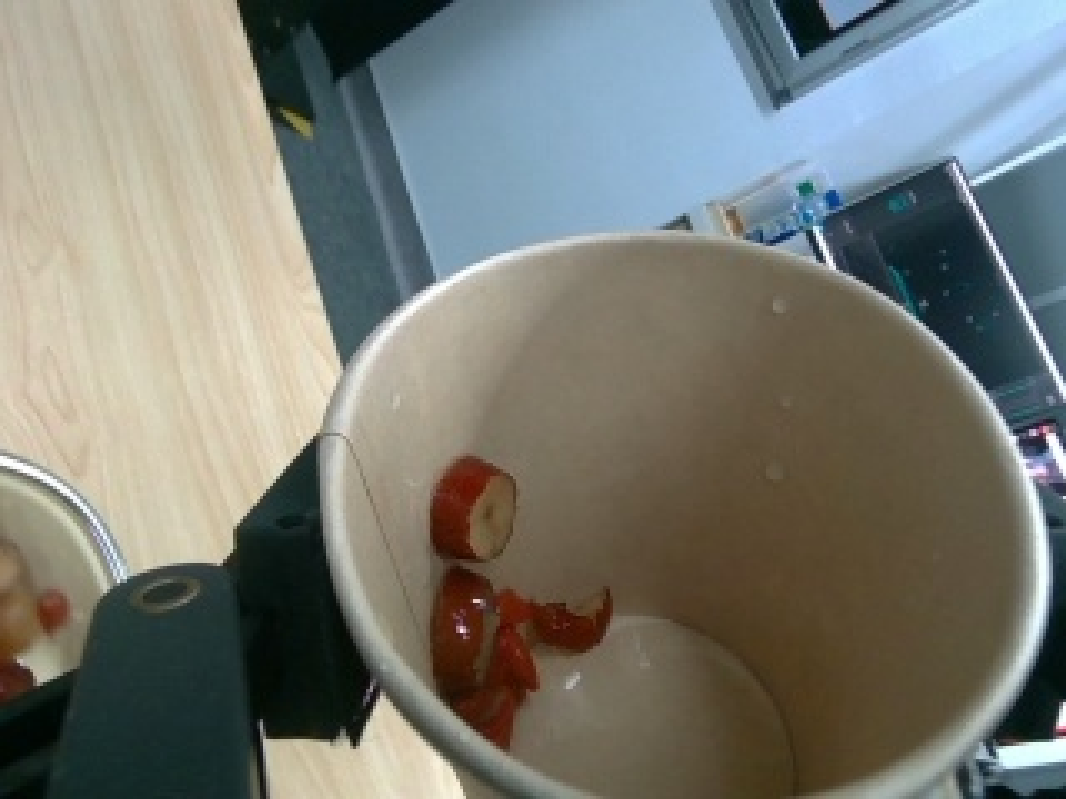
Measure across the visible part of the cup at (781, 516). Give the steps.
Actual size ≈ 7.0 cm
Opposite edges: (324, 516), (1041, 516)
Apparent size = 1041 − 324 = 717 px
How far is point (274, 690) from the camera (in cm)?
7.4
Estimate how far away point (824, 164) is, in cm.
143.0
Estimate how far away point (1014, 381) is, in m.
1.59
